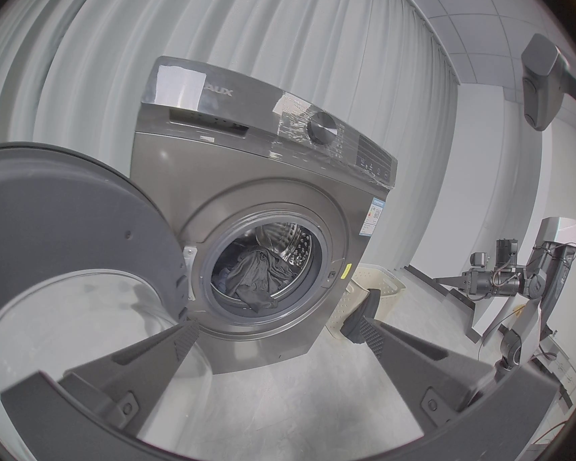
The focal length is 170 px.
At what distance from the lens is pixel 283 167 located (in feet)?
0.979

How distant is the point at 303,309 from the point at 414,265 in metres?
2.272

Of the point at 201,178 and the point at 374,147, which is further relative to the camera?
the point at 374,147

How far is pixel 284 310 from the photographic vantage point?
48.1 centimetres

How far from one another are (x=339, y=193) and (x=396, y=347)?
13.89 inches

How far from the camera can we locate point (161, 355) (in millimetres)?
53

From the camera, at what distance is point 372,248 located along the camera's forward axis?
148.4 cm

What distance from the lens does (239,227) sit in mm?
314

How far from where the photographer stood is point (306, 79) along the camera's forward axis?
721mm

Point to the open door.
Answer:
(41, 231)

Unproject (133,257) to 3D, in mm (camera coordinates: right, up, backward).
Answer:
(-153, -27, -133)

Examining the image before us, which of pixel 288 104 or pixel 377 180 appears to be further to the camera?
pixel 377 180

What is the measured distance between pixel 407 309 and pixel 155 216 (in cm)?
175.8

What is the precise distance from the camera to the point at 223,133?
234 mm

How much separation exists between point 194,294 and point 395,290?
3.386 feet

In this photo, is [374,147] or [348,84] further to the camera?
[348,84]

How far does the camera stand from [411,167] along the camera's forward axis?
1311 millimetres

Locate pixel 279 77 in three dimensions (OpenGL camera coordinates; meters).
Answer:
(-0.028, 0.684, -0.619)
